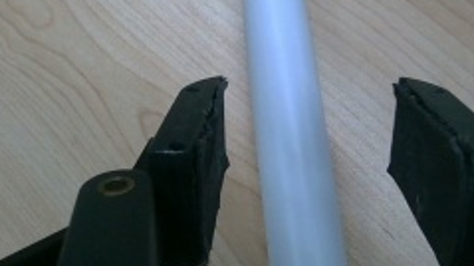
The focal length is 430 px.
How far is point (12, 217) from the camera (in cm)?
15.6
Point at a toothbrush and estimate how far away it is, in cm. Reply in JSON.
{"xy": [306, 255], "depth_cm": 13.7}
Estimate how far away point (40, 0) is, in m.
0.175
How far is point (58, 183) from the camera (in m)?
0.159
